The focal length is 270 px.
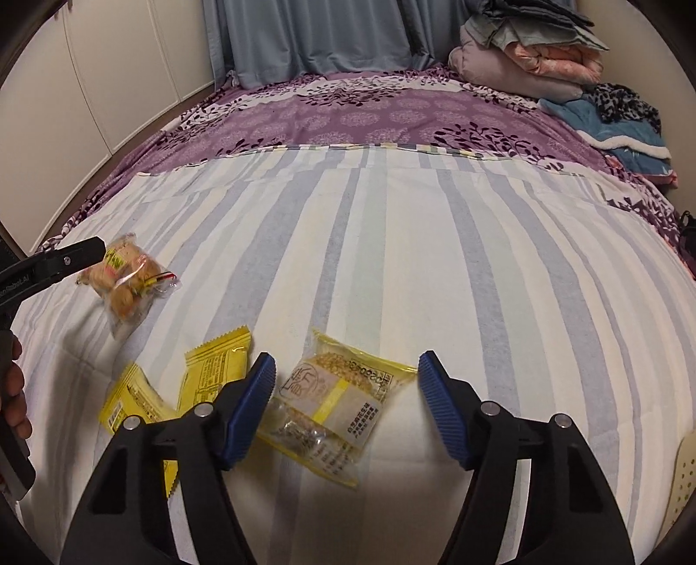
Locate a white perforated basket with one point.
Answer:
(683,474)

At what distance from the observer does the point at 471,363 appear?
4.90 inches

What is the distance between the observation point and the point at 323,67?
931mm

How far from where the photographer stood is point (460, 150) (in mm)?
421

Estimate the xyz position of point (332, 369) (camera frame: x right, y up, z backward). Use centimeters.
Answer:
(-0.6, -3.5, -10.8)

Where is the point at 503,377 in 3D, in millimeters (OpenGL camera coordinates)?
(81, -47, -116)

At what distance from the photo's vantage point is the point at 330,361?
112 millimetres

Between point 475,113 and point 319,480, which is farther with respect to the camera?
point 475,113

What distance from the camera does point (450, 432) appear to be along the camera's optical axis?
2.89 inches

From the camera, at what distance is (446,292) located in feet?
0.510

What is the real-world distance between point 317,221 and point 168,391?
6.68 inches

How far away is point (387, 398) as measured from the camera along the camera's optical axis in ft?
0.387

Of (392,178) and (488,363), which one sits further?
(392,178)

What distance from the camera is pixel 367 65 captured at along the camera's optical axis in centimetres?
90.1

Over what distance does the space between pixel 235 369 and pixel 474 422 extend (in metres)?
0.108

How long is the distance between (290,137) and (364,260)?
475 mm

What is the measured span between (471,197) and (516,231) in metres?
0.060

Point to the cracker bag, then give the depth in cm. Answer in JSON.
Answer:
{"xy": [126, 283], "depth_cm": 15.2}

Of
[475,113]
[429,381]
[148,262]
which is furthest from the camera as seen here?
[475,113]
